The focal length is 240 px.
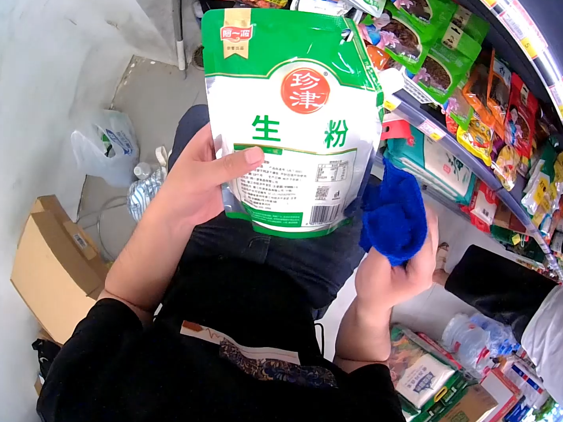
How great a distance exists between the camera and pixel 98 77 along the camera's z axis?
2.136 feet

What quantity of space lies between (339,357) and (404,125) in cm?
66.8

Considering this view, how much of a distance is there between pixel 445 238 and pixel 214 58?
1.439 meters

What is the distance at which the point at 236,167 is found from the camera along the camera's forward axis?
18.6 centimetres

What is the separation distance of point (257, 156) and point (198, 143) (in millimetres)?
56

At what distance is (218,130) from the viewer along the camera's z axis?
7.34 inches

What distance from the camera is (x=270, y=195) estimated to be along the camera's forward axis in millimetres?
216

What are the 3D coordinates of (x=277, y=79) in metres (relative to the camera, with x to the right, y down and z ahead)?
(-0.002, -0.090, 0.148)

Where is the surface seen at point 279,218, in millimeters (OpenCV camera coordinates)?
(-2, 7, 233)

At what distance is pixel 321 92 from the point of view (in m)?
0.155

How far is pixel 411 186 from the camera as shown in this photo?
0.528ft

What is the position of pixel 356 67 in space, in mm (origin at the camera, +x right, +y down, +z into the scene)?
(59, -108, 155)

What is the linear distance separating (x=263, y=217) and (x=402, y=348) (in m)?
1.241

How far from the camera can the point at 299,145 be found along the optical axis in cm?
18.4

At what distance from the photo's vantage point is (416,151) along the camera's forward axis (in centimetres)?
74.3

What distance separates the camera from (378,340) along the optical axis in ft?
0.931

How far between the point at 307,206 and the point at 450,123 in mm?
488
